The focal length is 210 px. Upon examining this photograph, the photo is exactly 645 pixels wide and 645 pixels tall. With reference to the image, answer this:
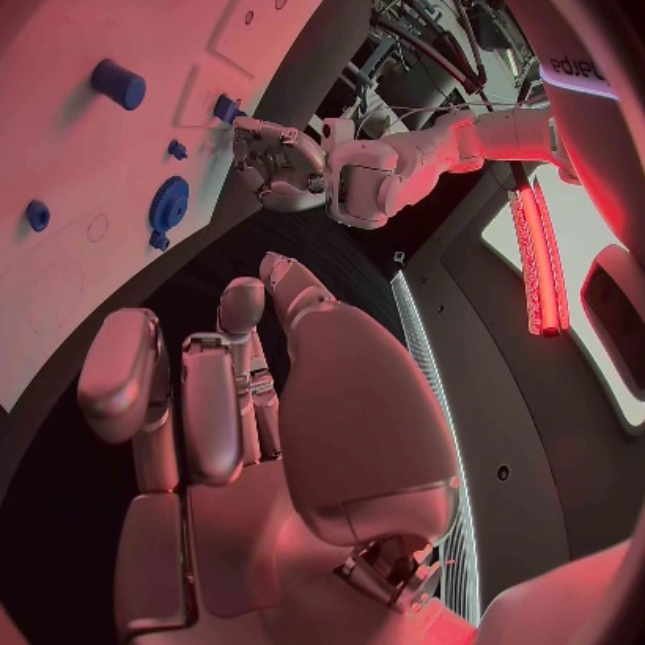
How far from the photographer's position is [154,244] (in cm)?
20.4

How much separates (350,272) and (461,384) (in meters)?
1.32

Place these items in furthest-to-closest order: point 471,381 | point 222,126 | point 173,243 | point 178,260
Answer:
point 471,381, point 178,260, point 173,243, point 222,126

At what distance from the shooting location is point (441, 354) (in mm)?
1751

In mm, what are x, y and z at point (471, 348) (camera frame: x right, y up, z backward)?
(1233, -155, -1531)

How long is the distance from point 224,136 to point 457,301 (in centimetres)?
217.8

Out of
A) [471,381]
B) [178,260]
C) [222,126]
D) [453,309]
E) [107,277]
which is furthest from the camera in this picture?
[453,309]

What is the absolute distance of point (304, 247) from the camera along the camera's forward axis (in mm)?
1707

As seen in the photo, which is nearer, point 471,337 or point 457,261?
point 471,337

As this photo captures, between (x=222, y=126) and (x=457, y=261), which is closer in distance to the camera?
(x=222, y=126)

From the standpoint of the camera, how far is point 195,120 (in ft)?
0.50

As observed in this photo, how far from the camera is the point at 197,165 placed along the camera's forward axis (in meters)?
0.22

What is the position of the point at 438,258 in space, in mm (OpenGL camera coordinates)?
(1409, 620, -2359)

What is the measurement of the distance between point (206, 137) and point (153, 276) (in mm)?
198

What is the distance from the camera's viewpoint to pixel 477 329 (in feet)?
5.10

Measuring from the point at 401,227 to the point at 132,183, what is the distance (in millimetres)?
3086

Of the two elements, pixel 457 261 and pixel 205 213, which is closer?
pixel 205 213

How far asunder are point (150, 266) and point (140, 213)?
0.379 ft

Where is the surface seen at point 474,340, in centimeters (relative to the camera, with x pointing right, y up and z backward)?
(127.2, -10.4, -154.0)

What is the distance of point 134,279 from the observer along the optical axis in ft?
0.72

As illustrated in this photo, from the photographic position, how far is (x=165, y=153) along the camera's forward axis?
0.489 feet

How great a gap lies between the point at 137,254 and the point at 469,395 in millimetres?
1851

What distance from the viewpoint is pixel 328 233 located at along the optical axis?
2.26 meters
